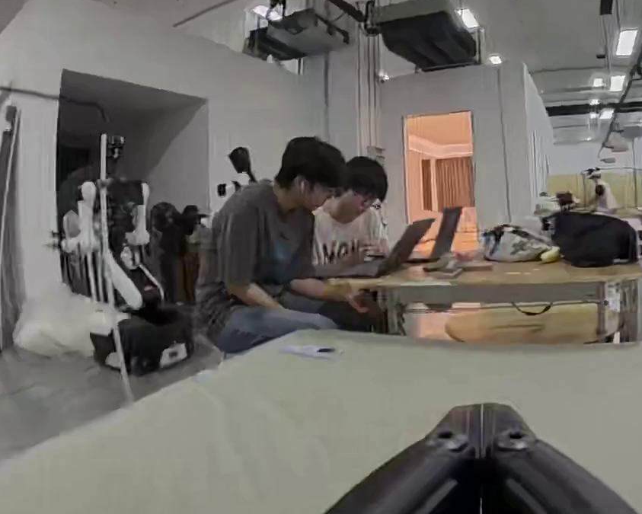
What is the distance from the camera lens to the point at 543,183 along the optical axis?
21.324 ft

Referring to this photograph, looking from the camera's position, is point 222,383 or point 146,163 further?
point 146,163

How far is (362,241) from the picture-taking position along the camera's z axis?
2.011m

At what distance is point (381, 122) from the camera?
6.527 metres

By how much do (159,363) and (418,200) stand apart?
4.990 metres

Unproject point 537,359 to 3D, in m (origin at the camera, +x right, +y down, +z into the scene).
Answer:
(0.501, 0.257, 0.931)

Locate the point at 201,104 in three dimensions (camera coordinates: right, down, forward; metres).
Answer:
(-1.526, -1.748, 5.022)

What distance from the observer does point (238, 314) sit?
1.563 meters

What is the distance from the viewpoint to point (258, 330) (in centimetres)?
150.4

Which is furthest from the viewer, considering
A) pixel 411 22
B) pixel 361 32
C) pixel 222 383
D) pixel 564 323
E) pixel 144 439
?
pixel 361 32

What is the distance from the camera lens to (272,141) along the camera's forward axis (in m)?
5.805

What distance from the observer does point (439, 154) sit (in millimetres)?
6441

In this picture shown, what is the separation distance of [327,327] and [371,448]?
79.7 cm

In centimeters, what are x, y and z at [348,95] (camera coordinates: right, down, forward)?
(32.1, -238.9, 622.6)

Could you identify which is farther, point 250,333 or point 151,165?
point 151,165

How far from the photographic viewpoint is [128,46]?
4.044 m

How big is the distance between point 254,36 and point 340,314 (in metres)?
5.264

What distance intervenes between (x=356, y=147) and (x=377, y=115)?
0.743 meters

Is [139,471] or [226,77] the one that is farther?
[226,77]

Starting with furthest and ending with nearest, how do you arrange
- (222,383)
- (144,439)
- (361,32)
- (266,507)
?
(361,32) → (222,383) → (144,439) → (266,507)

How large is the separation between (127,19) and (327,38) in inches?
111.59

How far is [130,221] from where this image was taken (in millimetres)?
2952

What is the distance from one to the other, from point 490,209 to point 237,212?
520.6cm
